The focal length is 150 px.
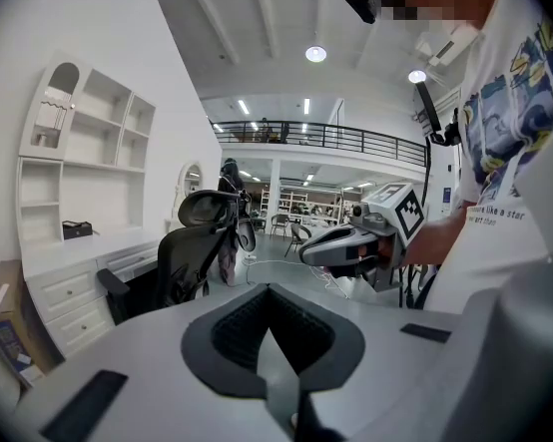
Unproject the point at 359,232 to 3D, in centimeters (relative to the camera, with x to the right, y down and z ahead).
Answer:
(12.7, 2.0, 21.4)

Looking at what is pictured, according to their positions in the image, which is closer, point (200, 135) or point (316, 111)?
point (200, 135)

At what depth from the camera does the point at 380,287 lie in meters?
0.207

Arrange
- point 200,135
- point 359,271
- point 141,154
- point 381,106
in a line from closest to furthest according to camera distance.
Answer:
1. point 359,271
2. point 141,154
3. point 200,135
4. point 381,106

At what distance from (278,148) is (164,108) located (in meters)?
3.551

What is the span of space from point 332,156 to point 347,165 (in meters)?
0.538

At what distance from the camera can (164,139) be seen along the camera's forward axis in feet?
4.214

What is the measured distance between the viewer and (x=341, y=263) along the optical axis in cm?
19.9

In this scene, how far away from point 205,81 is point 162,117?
16.652 ft

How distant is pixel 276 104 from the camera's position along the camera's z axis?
5.389m

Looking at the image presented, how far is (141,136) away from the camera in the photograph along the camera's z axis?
874mm

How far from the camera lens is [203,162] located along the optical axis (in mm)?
2180

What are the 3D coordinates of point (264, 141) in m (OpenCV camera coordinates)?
(-0.406, -2.699, 4.642)

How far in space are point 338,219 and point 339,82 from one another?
186.77 inches

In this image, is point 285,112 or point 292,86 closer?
point 292,86

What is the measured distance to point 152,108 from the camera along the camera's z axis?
874 mm

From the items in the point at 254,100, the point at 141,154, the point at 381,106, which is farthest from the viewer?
the point at 254,100

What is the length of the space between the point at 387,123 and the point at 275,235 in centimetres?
559.6

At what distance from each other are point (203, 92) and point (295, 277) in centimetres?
702.0

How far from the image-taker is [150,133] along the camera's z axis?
0.937 metres

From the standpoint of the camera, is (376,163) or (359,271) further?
(376,163)

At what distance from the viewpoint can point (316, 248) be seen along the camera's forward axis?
20.5 cm

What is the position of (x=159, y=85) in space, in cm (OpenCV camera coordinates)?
(-122.1, -140.5, 93.8)
